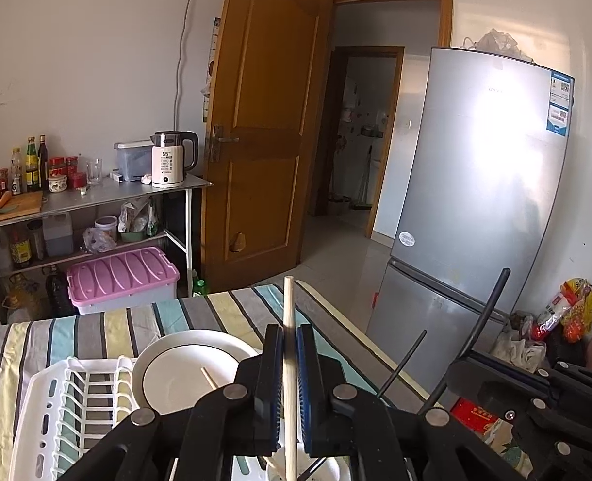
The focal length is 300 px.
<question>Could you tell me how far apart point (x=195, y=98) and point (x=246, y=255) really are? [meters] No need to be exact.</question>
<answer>About 1.01 meters, straight-line.</answer>
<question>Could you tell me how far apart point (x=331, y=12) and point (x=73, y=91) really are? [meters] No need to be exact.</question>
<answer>About 1.59 meters, straight-line.</answer>
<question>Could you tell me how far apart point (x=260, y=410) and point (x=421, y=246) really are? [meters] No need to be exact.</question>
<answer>About 0.97 meters, straight-line.</answer>
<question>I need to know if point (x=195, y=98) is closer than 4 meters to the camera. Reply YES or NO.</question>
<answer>YES</answer>
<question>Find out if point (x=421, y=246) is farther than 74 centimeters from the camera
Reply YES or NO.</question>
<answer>YES</answer>
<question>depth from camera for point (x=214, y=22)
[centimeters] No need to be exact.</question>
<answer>It's 139 centimeters away.</answer>
